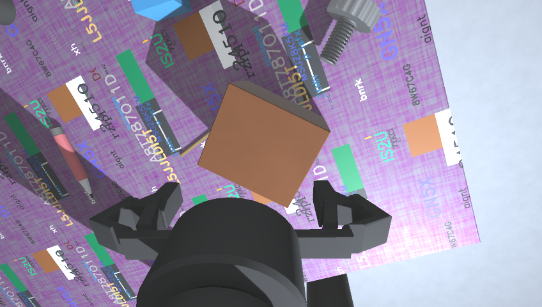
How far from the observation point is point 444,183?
0.295 metres

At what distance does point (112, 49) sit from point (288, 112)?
0.785ft

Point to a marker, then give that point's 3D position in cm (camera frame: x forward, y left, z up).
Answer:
[71, 158], at (33.5, 27.1, -0.7)

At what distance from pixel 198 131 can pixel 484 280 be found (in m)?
1.622

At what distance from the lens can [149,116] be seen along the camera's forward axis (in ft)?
1.035

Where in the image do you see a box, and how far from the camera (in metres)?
(263, 142), 0.222 metres

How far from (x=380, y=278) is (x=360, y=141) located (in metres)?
1.307

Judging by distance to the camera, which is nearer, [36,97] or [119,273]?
[36,97]

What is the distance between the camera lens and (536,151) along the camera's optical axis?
1.031 m

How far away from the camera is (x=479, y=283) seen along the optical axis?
1245 millimetres

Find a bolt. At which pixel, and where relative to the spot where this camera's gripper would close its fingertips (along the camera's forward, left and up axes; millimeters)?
(347, 22), offset (56, -88, 149)

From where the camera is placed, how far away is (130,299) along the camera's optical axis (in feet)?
1.371

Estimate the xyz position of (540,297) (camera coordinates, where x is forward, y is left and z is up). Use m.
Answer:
(1.226, -1.334, -0.714)

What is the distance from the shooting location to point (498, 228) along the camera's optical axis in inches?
45.22

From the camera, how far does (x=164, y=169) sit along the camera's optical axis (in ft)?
1.102

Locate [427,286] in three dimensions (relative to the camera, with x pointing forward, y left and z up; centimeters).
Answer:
(128.7, -81.3, -69.3)

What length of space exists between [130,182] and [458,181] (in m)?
0.424

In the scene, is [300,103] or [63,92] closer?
[300,103]

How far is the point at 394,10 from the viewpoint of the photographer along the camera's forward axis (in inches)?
9.81
